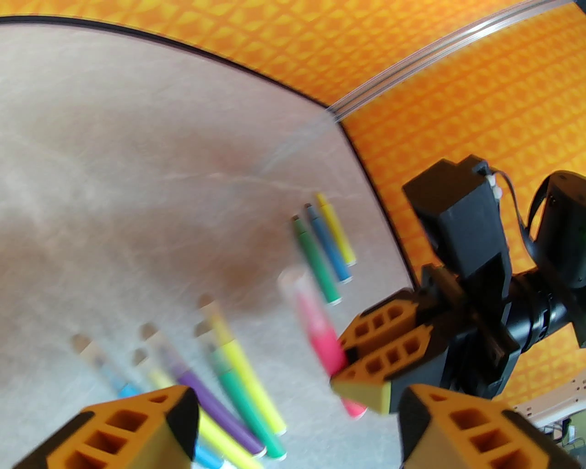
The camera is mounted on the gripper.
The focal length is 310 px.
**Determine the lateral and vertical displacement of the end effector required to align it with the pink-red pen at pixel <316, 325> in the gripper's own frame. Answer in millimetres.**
Right: 20 mm; down: 23 mm

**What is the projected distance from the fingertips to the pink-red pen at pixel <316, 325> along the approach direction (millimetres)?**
About 56 mm

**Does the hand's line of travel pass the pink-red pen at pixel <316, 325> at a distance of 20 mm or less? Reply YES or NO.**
NO

